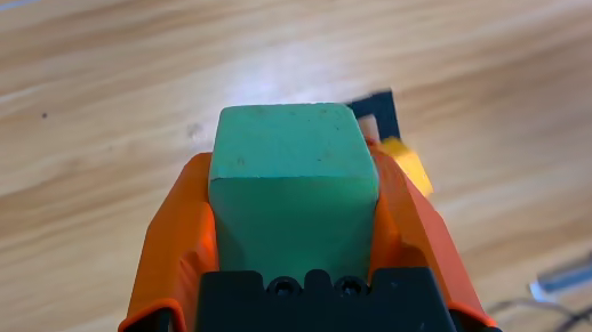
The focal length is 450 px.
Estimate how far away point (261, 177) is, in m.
0.107
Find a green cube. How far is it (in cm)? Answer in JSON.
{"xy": [292, 184], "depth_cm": 10.8}
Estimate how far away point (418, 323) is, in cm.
7.0
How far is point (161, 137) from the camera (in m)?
0.384
